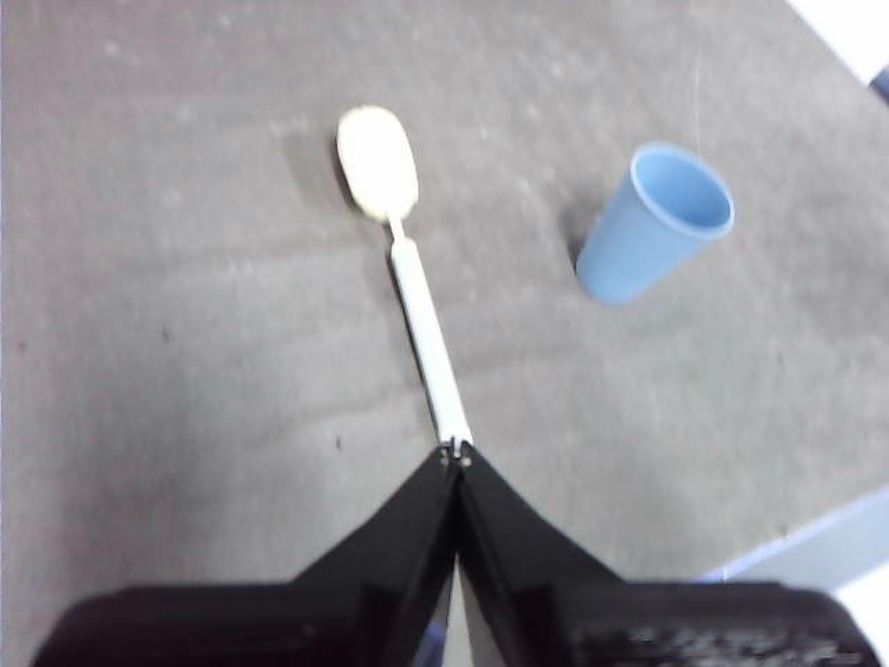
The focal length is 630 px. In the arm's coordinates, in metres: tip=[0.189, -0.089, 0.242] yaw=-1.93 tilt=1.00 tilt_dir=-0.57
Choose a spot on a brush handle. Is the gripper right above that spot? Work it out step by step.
Brush handle: at (452, 424)
Where the gripper would land: (312, 648)
Error right in the picture ≈ 0.070 m
Error up in the picture ≈ 0.131 m
Picture right, in the arm's axes = (cos(yaw), sin(yaw)) = (cos(-1.93), sin(-1.93)) = (-0.352, -0.936)
Picture up, in the arm's axes = (-sin(yaw), cos(yaw)) = (0.936, -0.352)
Move = error right × picture right + error up × picture up = 0.070 × (-0.352, -0.936) + 0.131 × (0.936, -0.352) = (0.098, -0.112) m
Goal = tip + move = (0.189, -0.089) + (0.098, -0.112) = (0.287, -0.201) m
Distance to move = √(0.098² + (-0.112)²) = 0.149 m
Lined up (within 0.02 m)? 0.149 ≥ 0.02, so no
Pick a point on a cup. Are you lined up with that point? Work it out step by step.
Cup: at (631, 236)
Where the gripper would land: (312, 648)
Error right in the picture ≈ 0.183 m
Error up in the picture ≈ 0.263 m
Picture right, in the arm's axes = (cos(yaw), sin(yaw)) = (cos(-1.93), sin(-1.93)) = (-0.352, -0.936)
Picture up, in the arm's axes = (-sin(yaw), cos(yaw)) = (0.936, -0.352)
Move = error right × picture right + error up × picture up = 0.183 × (-0.352, -0.936) + 0.263 × (0.936, -0.352) = (0.182, -0.264) m
Goal = tip + move = (0.189, -0.089) + (0.182, -0.264) = (0.371, -0.353) m
Distance to move = √(0.182² + (-0.264)²) = 0.321 m
Lined up (within 0.02 m)? 0.321 ≥ 0.02, so no
